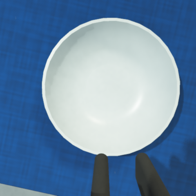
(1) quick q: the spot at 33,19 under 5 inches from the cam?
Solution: No.
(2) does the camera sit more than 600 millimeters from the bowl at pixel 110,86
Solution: No.
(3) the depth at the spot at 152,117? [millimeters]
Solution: ~235 millimeters.
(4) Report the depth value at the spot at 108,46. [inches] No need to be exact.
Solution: ~9 inches.
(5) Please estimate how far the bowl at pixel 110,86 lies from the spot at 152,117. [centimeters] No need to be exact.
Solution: ~6 centimeters.
